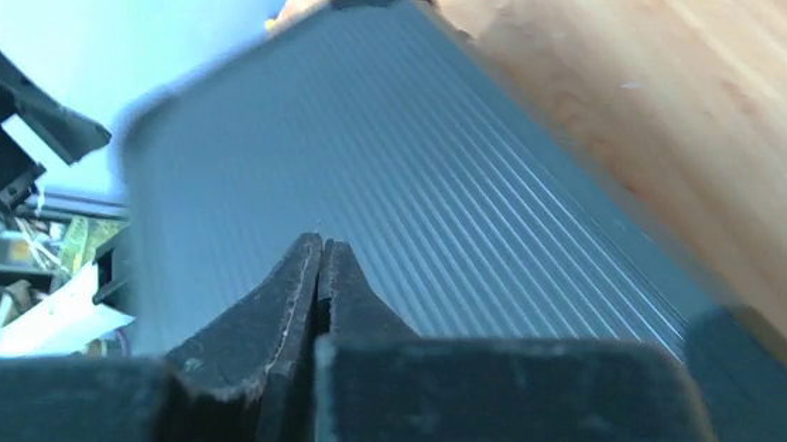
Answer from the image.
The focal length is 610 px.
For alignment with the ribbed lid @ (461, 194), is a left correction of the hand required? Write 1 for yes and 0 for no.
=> 0
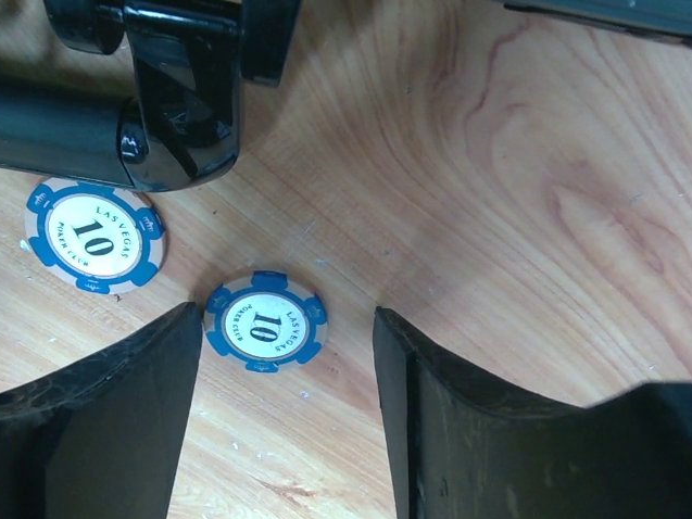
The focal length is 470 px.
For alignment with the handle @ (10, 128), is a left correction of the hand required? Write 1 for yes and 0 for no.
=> 1
